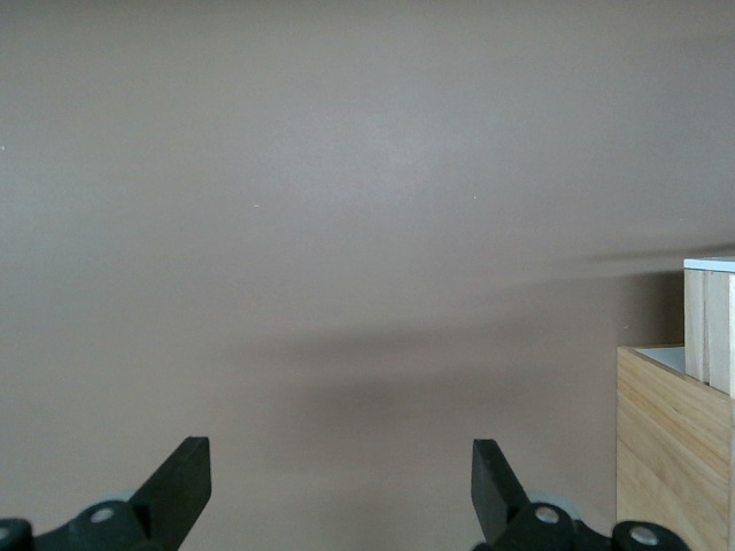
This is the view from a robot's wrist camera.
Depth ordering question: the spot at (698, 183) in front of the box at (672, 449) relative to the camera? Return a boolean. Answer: False
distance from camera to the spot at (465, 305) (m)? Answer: ~0.571 m
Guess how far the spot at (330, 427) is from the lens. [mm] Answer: ~603 mm
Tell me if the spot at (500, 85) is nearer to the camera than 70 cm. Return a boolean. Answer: True
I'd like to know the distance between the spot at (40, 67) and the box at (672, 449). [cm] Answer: ~86.2 cm
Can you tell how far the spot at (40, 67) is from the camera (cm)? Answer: ~55.4 cm
